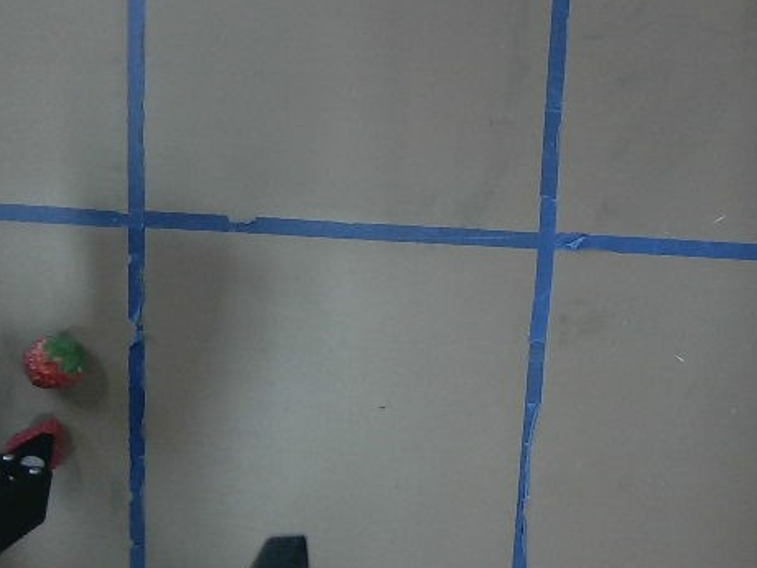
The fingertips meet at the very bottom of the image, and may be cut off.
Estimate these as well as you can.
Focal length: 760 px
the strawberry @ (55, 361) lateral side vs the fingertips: left
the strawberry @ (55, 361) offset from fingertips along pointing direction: 27.3 cm
